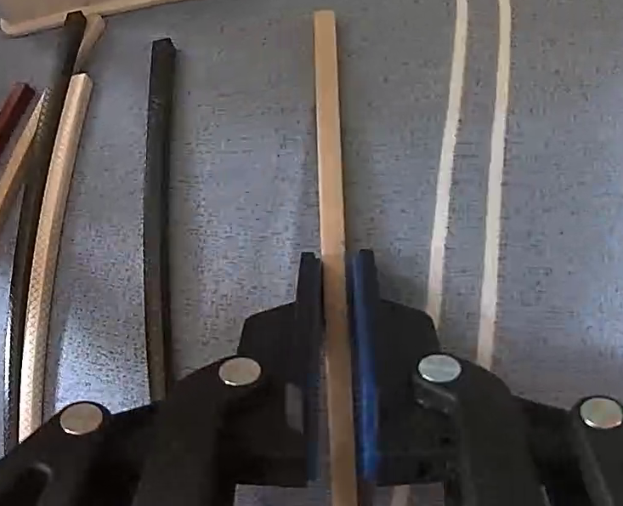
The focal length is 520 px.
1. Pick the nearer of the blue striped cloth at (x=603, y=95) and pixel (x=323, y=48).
The blue striped cloth at (x=603, y=95)
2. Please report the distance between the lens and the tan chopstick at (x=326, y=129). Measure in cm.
About 14.4 cm
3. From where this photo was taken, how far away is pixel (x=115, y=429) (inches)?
About 2.9 in
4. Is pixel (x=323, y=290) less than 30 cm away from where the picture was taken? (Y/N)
Y
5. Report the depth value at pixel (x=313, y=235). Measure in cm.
About 13.9 cm
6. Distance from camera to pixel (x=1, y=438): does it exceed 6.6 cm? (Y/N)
Y
